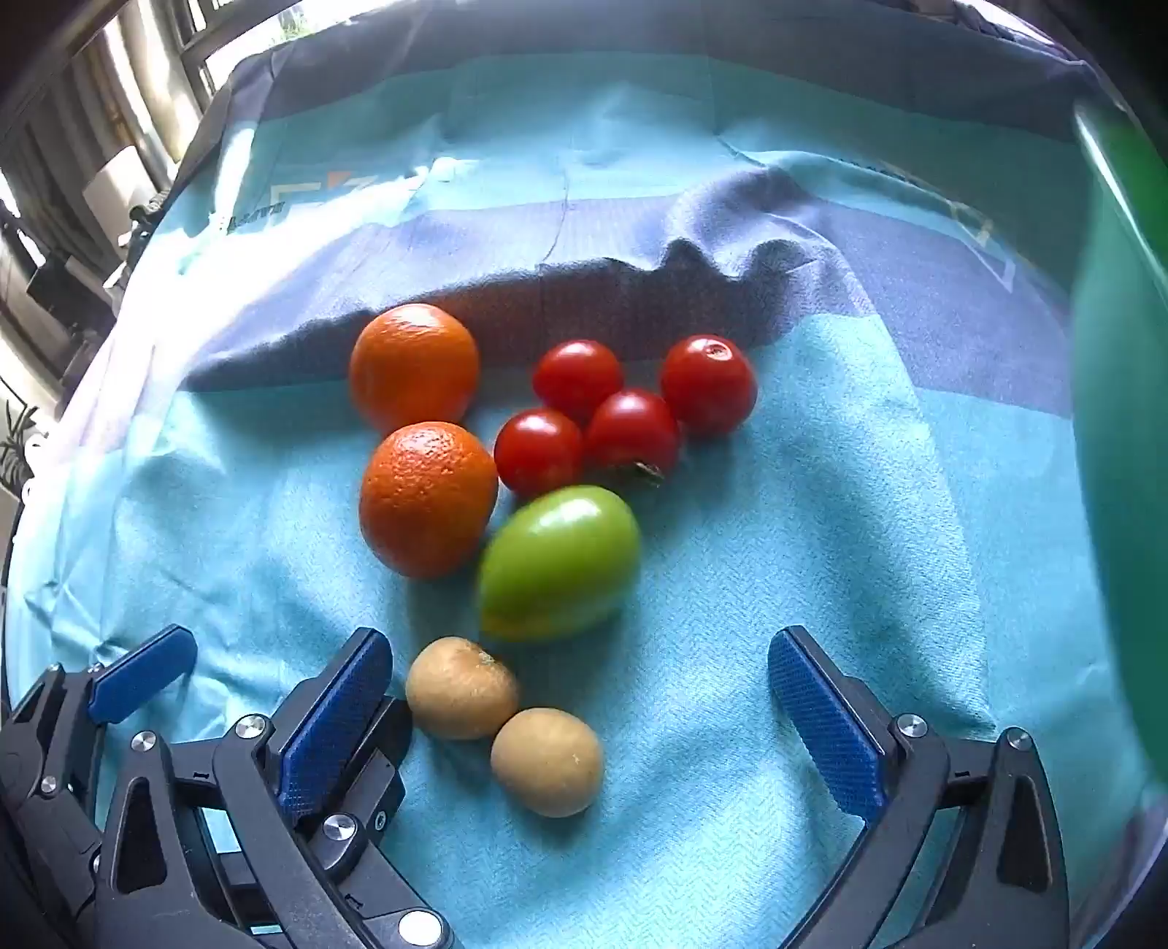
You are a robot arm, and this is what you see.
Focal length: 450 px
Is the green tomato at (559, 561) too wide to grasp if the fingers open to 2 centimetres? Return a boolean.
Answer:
true
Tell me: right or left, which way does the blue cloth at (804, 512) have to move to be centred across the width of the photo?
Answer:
left
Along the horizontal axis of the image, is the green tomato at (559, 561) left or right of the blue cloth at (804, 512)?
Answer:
left
